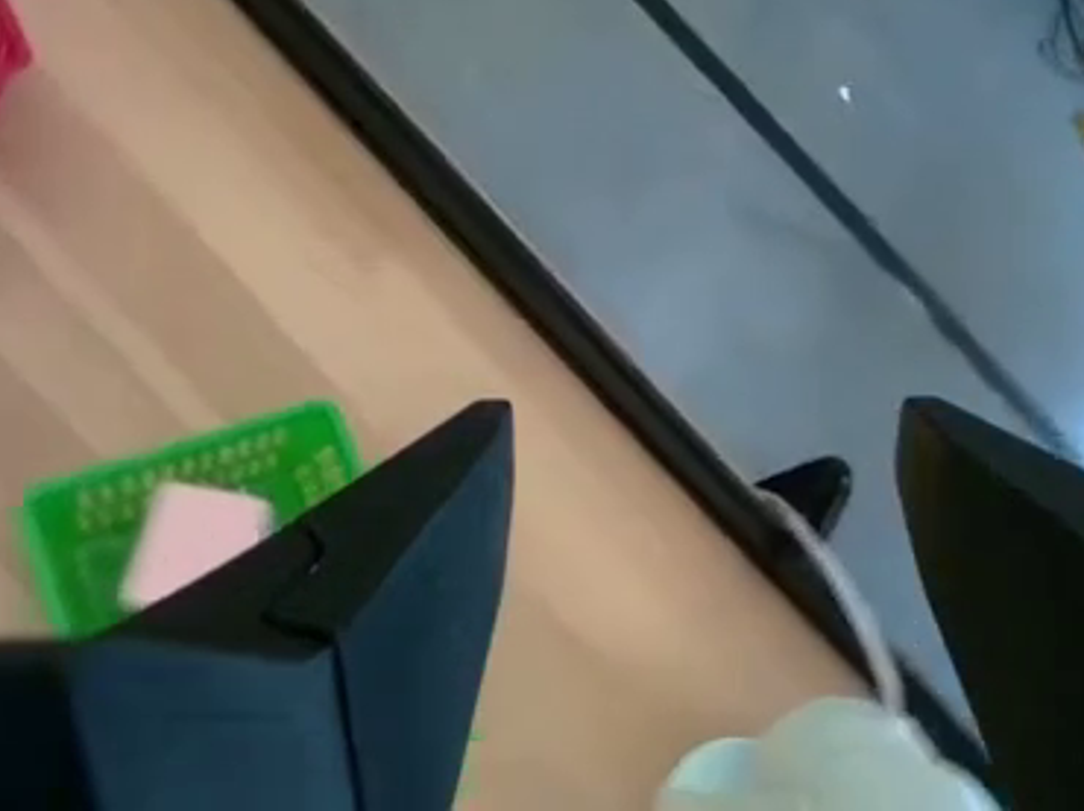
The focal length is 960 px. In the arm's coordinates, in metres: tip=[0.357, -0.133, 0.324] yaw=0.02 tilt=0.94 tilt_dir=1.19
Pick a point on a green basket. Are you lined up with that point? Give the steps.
Green basket: at (285, 458)
Going straight down, the gripper lands at: (255, 675)
Error right in the picture ≈ -0.008 m, ignoring height (the point only appears right of the landing spot because of the viewpoint)
Error up in the picture ≈ 0.076 m
Picture right, in the arm's axes = (cos(yaw), sin(yaw)) = (cos(0.02), sin(0.02)) = (1.000, 0.020)
Picture up, in the arm's axes = (-sin(yaw), cos(yaw)) = (-0.020, 1.000)
Move = error right × picture right + error up × picture up = -0.008 × (1.000, 0.020) + 0.076 × (-0.020, 1.000) = (-0.010, 0.076) m
Target = tip + move = (0.357, -0.133) + (-0.010, 0.076) = (0.347, -0.057) m
Distance to move = √((-0.010)² + 0.076²) = 0.077 m
Lined up (within 0.02 m)? 0.077 ≥ 0.02, so no
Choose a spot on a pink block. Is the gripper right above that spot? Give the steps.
Pink block: at (206, 522)
Going straight down, the gripper lands at: (255, 675)
Error right in the picture ≈ -0.033 m
Error up in the picture ≈ 0.046 m
Picture right, in the arm's axes = (cos(yaw), sin(yaw)) = (cos(0.02), sin(0.02)) = (1.000, 0.020)
Picture up, in the arm's axes = (-sin(yaw), cos(yaw)) = (-0.020, 1.000)
Move = error right × picture right + error up × picture up = -0.033 × (1.000, 0.020) + 0.046 × (-0.020, 1.000) = (-0.034, 0.045) m
Target = tip + move = (0.357, -0.133) + (-0.034, 0.045) = (0.323, -0.088) m
Distance to move = √((-0.034)² + 0.045²) = 0.056 m
Lined up (within 0.02 m)? 0.056 ≥ 0.02, so no
